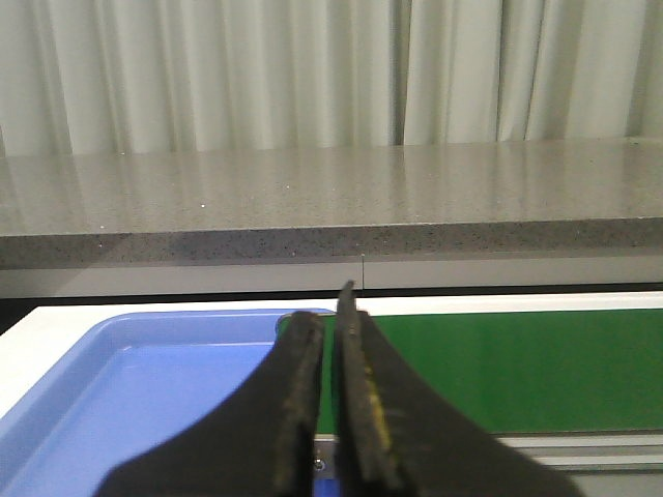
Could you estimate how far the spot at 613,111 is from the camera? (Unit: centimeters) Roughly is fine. about 114 centimeters
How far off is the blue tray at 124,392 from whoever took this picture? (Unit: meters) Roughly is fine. about 0.46 meters
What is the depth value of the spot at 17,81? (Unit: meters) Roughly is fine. about 1.17 meters
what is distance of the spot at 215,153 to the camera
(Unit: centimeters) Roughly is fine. about 115 centimeters
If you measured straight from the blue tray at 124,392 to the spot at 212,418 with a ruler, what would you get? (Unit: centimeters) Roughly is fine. about 44 centimeters
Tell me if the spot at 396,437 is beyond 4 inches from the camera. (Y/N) N
